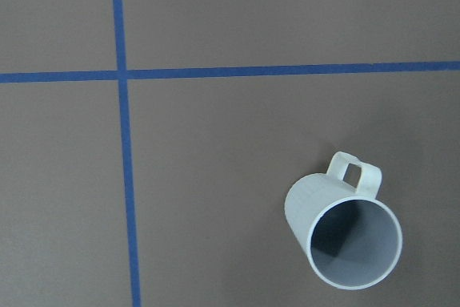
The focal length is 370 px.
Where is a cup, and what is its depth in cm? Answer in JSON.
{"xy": [349, 235], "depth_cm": 38.7}
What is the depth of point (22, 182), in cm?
39.9
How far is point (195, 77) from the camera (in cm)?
39.5
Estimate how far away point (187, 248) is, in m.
0.411
